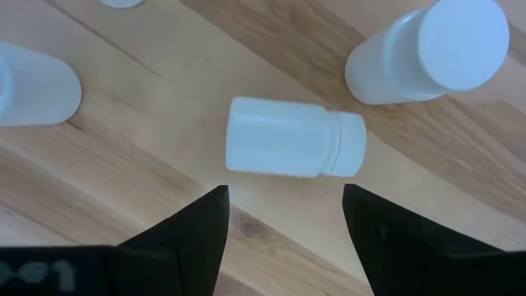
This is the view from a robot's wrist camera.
**From the wrist cam's point of view, where is the toppled bottle relative to the gripper's aim, horizontally and vertically? No need to be exact.**
0.00 metres right and 0.01 metres up

